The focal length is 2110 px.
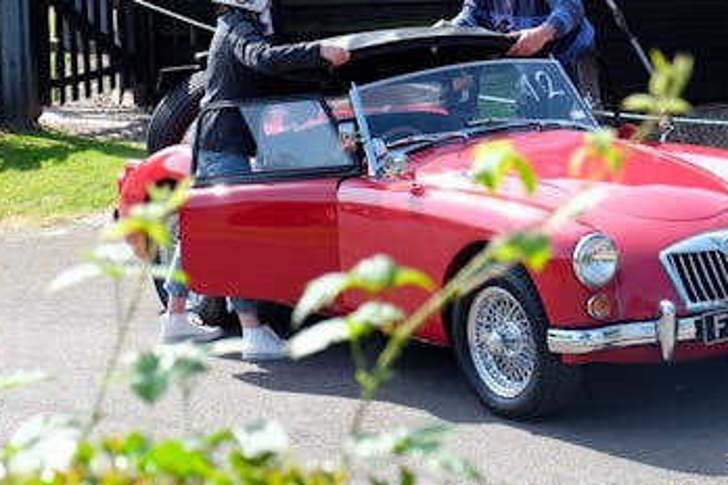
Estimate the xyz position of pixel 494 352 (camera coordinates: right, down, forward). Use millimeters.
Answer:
(510, 428, 8231)

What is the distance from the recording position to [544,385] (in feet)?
26.2

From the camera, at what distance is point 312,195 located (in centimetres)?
887

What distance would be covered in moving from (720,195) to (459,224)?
3.54 ft

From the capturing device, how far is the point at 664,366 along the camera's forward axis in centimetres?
894

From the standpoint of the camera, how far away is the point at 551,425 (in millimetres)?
8091

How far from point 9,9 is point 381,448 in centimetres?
1161

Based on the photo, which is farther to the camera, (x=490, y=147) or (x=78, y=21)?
(x=78, y=21)

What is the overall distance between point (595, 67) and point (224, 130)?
2.47 metres

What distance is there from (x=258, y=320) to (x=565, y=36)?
2.26 meters

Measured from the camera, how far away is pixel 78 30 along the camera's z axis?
15.7 m

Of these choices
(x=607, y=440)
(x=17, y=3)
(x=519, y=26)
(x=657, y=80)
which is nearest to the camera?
(x=657, y=80)

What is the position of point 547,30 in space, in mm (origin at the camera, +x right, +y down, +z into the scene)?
(863, -1001, 9909)

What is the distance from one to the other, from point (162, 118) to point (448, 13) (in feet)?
19.7

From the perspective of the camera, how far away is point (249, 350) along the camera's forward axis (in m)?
9.09

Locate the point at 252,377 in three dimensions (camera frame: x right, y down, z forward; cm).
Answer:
(-47, 57, 901)

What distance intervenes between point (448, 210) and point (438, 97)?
0.98 meters

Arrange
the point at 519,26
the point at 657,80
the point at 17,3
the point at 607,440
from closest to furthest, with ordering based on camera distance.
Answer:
1. the point at 657,80
2. the point at 607,440
3. the point at 519,26
4. the point at 17,3

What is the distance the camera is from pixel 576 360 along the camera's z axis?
790 cm

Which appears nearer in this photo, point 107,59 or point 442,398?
point 442,398

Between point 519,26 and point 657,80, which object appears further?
point 519,26

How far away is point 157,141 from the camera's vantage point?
1071 centimetres

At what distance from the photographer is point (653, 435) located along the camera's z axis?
7.97 meters
